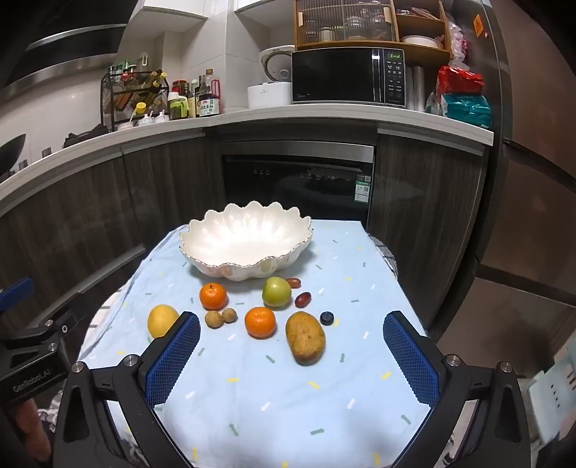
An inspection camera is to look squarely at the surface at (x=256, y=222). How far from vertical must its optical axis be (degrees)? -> 46
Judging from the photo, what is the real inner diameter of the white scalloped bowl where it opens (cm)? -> 26.9
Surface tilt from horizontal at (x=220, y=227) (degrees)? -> 49
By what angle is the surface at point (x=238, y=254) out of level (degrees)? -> 2
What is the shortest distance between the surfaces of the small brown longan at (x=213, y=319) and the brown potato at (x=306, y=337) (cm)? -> 10.0
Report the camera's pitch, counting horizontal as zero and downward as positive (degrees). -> 27
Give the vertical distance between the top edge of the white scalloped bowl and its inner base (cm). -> 6.4
